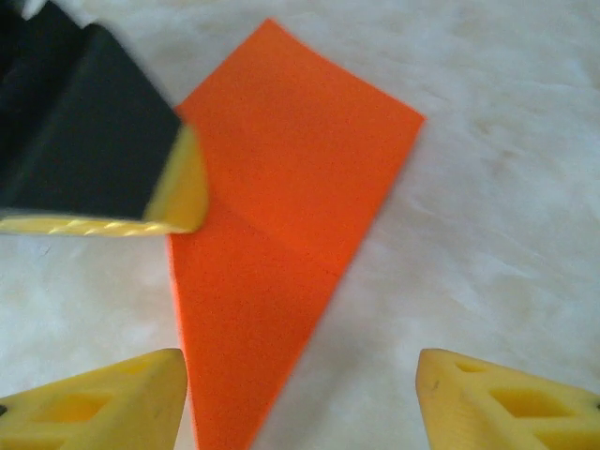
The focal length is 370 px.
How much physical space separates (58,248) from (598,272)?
9.90 inches

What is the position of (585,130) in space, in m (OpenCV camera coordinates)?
(0.154, -0.053, 0.197)

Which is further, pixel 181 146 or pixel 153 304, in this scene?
pixel 153 304

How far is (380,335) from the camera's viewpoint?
15.4cm

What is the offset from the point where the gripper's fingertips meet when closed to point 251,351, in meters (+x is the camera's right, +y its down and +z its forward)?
(-0.020, 0.013, 0.053)

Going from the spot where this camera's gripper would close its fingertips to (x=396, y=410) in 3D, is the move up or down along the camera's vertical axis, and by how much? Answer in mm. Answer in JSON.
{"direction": "down", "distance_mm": 34}

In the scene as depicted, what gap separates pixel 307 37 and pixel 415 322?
19.5 centimetres

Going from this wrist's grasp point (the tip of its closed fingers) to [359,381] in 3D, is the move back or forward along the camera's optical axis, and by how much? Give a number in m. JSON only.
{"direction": "forward", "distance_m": 0.053}

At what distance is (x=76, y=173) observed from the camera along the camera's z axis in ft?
0.31

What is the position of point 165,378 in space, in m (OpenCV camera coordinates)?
(-0.029, 0.033, 0.080)

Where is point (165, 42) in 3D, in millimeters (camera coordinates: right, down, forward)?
(-92, -127, 249)

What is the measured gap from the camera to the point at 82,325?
0.16 m

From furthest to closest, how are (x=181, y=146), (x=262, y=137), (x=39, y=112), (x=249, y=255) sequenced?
(x=262, y=137)
(x=249, y=255)
(x=181, y=146)
(x=39, y=112)

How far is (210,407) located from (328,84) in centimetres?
16.6

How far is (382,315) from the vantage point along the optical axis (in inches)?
6.19

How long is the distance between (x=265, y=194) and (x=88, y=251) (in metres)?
0.09

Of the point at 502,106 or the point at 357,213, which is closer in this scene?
the point at 357,213

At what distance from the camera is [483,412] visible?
2.46 inches

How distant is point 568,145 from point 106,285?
9.57 inches

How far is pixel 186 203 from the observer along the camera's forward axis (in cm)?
12.6

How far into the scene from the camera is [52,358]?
15.5 cm

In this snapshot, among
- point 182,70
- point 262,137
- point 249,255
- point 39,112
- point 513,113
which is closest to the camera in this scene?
point 39,112

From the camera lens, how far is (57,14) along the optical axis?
0.321 ft

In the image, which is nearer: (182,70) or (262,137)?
(262,137)

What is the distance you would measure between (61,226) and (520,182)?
0.20 m

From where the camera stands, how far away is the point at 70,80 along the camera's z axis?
9.4 cm

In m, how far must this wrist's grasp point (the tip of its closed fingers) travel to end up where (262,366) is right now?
0.06
